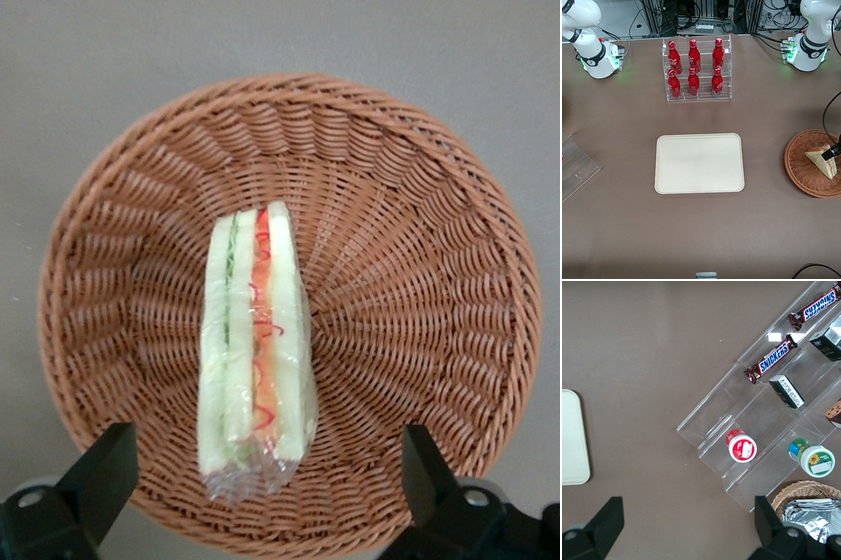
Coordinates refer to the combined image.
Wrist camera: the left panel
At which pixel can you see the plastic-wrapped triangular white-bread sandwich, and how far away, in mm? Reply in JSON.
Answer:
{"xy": [255, 357], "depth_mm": 217}

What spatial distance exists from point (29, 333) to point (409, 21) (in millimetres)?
332

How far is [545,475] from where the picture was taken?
1.058 ft

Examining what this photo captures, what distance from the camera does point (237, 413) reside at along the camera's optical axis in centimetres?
20.2

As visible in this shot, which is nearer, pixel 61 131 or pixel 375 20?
pixel 375 20

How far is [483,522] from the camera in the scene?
0.093m

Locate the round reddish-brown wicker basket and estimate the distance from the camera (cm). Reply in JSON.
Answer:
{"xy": [432, 292], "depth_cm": 29.1}

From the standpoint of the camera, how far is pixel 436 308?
295 mm

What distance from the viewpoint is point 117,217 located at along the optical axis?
0.276 meters

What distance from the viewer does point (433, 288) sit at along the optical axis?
0.291 meters

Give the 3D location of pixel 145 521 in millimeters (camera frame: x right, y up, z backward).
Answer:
(-104, -186, -351)

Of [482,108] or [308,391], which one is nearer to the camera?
[308,391]

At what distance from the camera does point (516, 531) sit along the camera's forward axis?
0.095 metres

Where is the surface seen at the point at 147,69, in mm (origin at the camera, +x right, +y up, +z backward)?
(-85, 136, -297)

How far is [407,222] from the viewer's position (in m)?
0.288

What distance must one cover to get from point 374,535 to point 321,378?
10.3 centimetres

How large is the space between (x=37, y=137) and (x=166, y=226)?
106mm

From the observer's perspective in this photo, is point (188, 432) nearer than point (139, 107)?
No

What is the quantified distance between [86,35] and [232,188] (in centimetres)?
13.5
